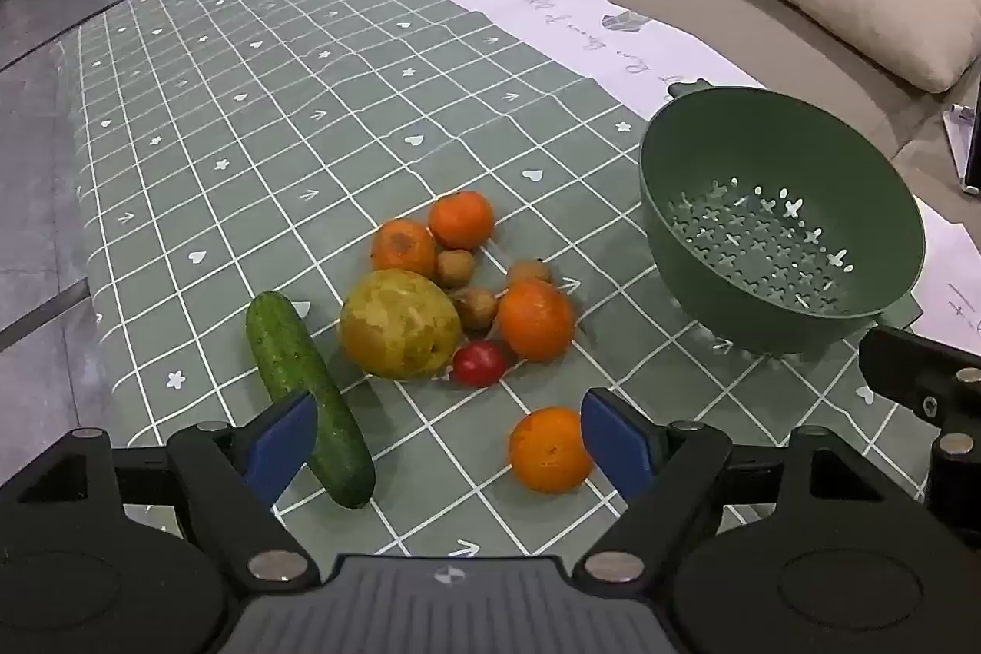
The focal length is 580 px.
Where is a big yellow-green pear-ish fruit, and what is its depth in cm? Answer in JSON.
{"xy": [399, 327], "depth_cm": 29.4}
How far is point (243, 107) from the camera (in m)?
0.533
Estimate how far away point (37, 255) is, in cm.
103.7
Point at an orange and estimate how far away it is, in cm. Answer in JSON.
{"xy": [549, 459], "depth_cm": 26.3}
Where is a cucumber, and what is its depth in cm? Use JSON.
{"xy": [284, 351], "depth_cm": 31.4}
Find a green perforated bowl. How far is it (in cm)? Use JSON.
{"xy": [783, 230], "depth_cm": 37.7}
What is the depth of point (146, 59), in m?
0.642
